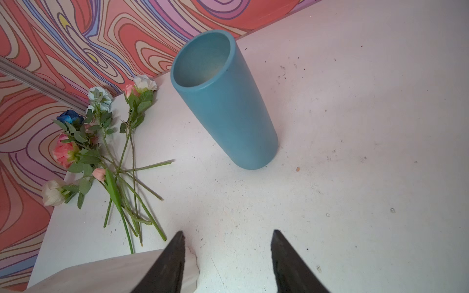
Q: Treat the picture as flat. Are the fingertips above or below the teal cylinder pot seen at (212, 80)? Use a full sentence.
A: The fingertips appear below the teal cylinder pot seen at (212, 80) in the picture.
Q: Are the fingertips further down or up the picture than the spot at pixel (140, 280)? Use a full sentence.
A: The fingertips are further up in the picture.
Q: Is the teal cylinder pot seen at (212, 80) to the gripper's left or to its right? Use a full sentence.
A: Horizontally, the teal cylinder pot seen at (212, 80) is offset from the gripper to the left.
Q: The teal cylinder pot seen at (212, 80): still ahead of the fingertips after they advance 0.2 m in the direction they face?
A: No.
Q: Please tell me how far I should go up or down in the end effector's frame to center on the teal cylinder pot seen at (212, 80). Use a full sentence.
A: The gripper's vertical error to the teal cylinder pot seen at (212, 80), expressed in its own frame, is 0.072 m up.
